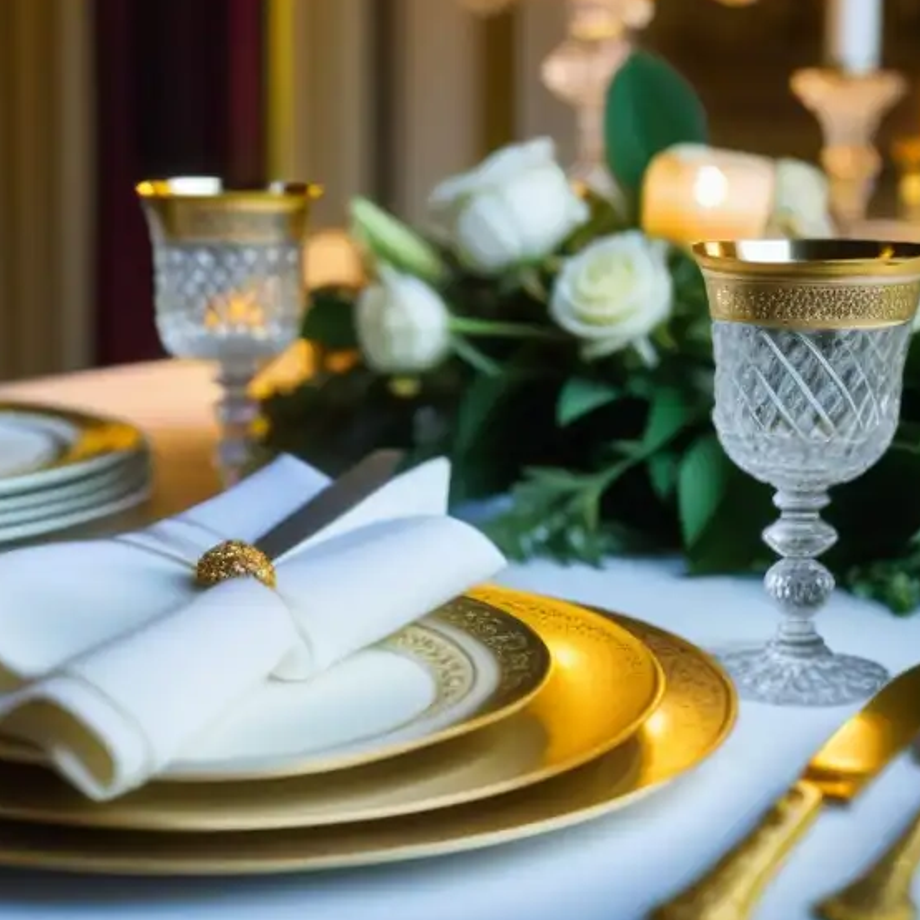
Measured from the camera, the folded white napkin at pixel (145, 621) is 39.9 inches away.
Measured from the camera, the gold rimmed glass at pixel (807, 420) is 43.3 inches away.
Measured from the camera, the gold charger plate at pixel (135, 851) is 36.7 inches away.
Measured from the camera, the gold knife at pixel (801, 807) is 37.9 inches away.
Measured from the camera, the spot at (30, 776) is 37.8 inches away.
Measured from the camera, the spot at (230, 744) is 38.5 inches away.
